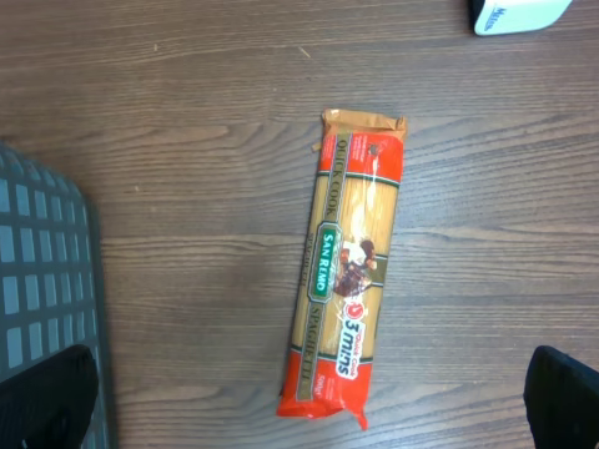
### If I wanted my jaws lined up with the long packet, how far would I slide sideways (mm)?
right 42 mm

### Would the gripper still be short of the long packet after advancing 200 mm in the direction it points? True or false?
true

